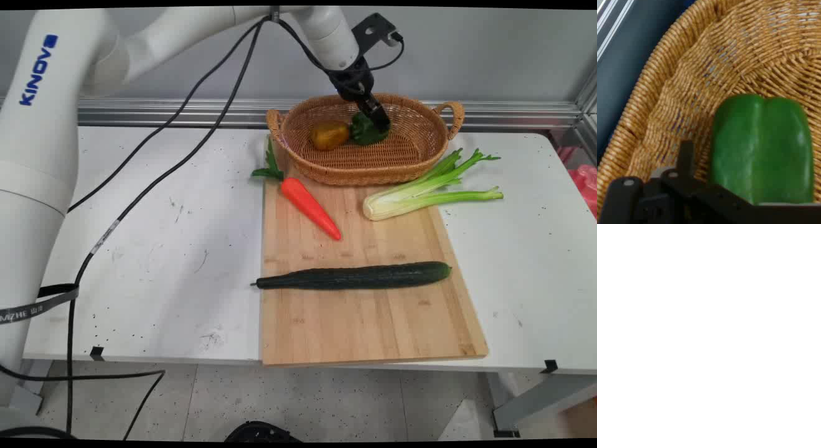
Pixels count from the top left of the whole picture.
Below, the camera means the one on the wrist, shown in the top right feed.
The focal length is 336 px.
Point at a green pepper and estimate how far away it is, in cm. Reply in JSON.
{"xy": [763, 148], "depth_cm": 19.8}
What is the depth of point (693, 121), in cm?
25.5
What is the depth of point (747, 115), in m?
0.207
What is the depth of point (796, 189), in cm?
18.9
